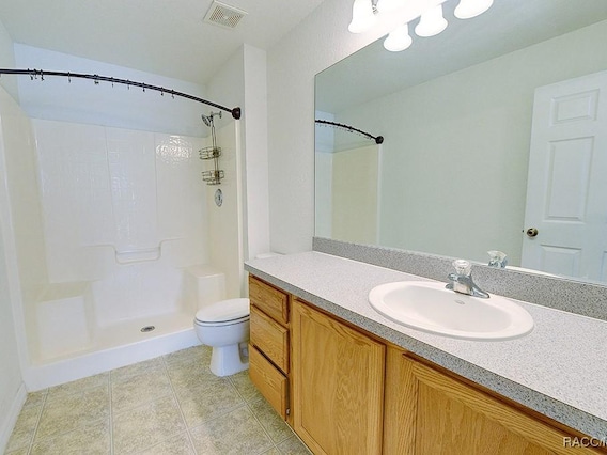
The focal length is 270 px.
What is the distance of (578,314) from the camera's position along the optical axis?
0.80 metres

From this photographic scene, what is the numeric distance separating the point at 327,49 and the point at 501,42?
3.05 feet

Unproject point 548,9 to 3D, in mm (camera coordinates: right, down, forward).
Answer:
(792, -708, 871)

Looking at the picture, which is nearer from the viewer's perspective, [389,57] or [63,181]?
[389,57]

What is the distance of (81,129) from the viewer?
2200 millimetres

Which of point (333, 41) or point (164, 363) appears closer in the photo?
point (333, 41)

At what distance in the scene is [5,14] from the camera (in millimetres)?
1636

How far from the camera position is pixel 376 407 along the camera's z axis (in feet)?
2.61

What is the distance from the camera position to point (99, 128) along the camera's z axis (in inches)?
89.4

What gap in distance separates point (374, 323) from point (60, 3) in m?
2.45

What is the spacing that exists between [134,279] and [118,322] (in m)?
0.39

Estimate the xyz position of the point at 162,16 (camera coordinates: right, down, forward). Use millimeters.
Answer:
(-899, -1349, 1677)

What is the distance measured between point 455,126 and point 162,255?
2638mm

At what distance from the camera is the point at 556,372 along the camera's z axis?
53 centimetres

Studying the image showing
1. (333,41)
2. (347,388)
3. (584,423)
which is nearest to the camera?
(584,423)

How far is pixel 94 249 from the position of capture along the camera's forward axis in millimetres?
2313

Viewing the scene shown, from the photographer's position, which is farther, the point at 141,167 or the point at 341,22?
the point at 141,167

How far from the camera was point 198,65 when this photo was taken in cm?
232

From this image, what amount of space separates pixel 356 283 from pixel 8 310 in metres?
1.97

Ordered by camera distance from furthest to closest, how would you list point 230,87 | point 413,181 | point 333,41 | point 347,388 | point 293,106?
point 230,87 > point 293,106 > point 333,41 > point 413,181 > point 347,388

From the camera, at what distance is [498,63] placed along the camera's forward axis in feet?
3.24

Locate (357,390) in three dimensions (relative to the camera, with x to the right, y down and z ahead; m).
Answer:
(0.17, 0.53, 0.86)

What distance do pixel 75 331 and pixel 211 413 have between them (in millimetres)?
1252
